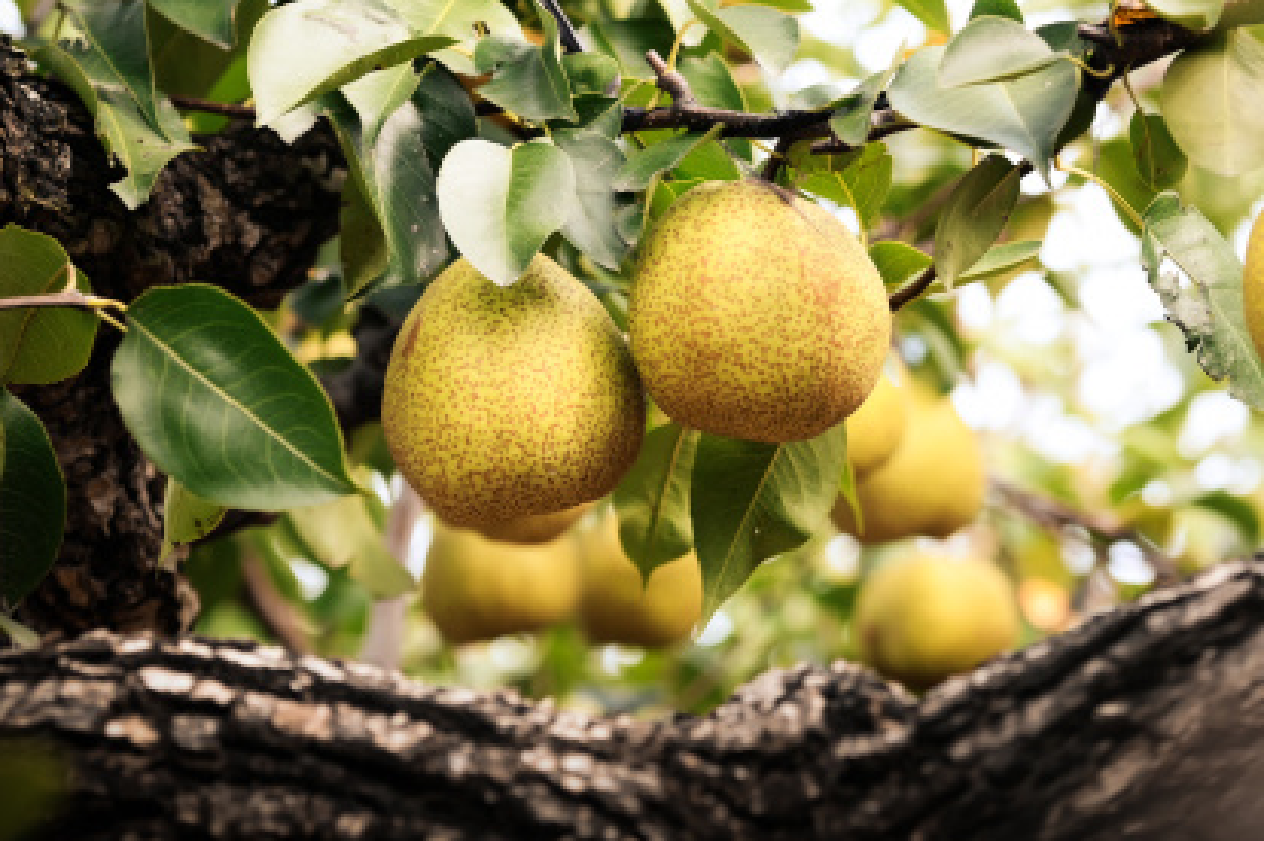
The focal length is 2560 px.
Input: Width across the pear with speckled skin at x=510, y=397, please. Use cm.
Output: 8.3 centimeters.
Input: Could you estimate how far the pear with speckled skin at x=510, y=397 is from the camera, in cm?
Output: 81.4 centimeters.
